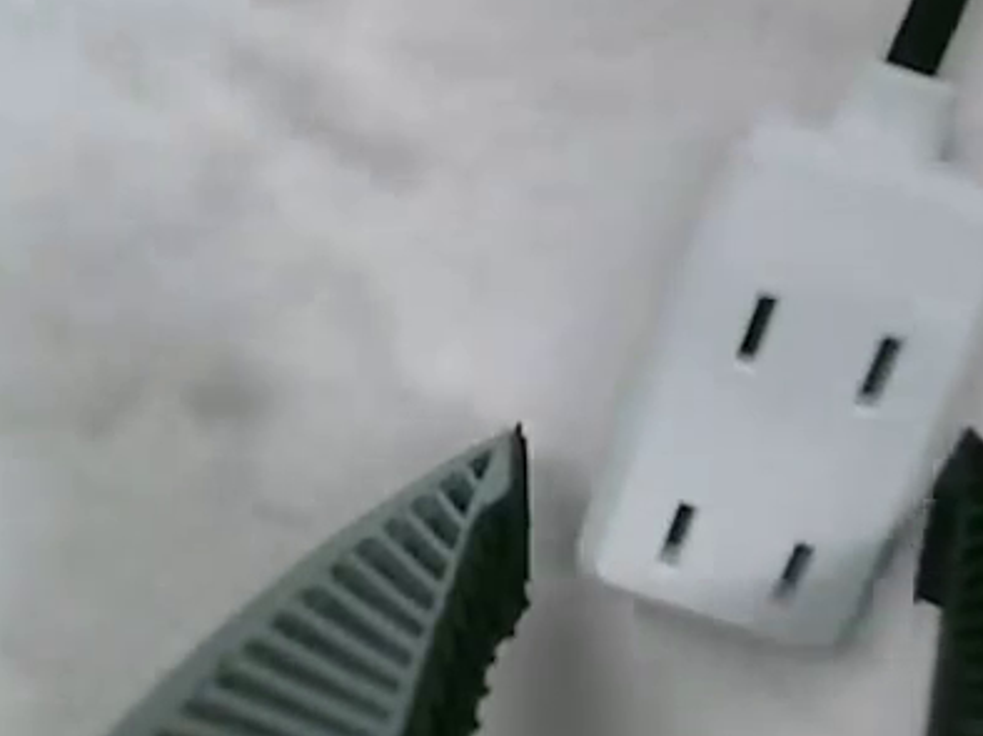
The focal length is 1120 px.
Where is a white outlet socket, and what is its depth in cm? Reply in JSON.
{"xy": [792, 412], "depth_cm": 12.4}
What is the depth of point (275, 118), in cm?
13.1
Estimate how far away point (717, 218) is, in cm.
12.1
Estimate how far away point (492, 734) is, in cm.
15.0
